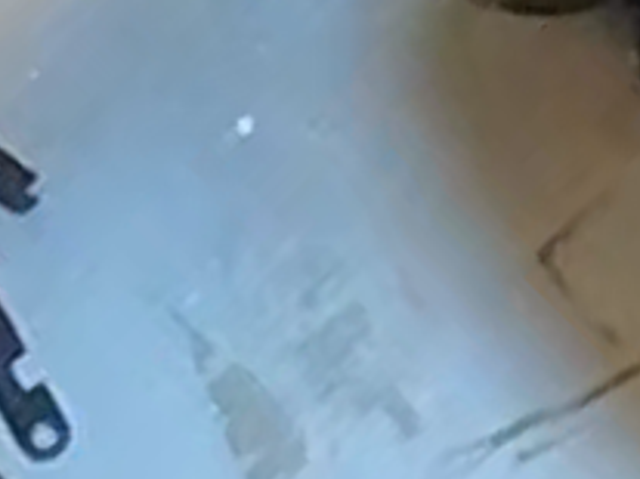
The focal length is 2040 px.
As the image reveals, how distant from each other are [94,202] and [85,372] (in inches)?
1.28

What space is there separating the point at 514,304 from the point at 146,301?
64 mm

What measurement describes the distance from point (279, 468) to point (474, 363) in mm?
37

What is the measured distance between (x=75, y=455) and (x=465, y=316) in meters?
0.069

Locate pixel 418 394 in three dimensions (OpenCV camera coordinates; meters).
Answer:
(0.017, 0.026, 0.348)

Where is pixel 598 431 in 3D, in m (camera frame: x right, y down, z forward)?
(0.046, 0.032, 0.339)

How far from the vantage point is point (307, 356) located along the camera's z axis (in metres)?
0.354

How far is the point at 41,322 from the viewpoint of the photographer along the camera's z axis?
14.32 inches

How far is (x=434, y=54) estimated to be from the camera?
378 millimetres

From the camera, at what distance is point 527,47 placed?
1.227 feet

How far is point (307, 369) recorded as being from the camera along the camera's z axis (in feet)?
1.159

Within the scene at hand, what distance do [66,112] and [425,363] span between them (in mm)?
84

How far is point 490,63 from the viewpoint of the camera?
0.375m

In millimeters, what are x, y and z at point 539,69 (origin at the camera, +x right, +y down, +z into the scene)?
(40, -31, 371)

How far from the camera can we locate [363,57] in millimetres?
379

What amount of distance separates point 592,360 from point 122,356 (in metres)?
0.081

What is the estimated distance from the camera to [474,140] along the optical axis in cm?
36.7

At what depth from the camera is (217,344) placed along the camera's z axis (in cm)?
35.8
